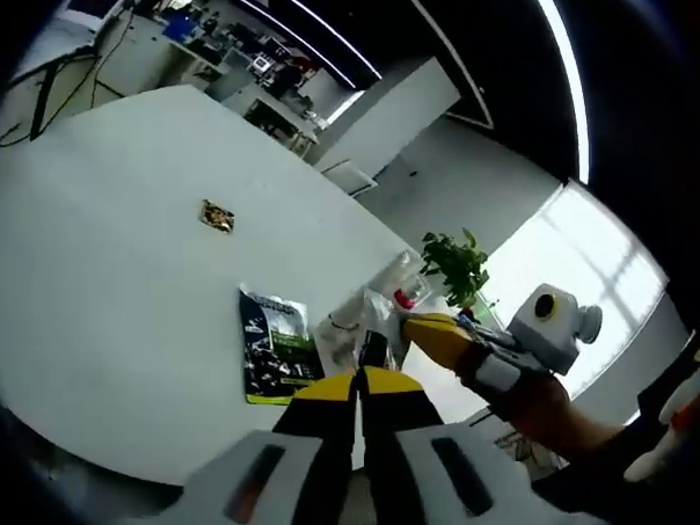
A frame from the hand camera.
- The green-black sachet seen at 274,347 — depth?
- 28 cm
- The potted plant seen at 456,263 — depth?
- 98 cm
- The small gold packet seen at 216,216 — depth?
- 36 cm
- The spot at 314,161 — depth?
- 283 cm
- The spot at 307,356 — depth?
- 31 cm
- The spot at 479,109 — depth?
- 268 cm
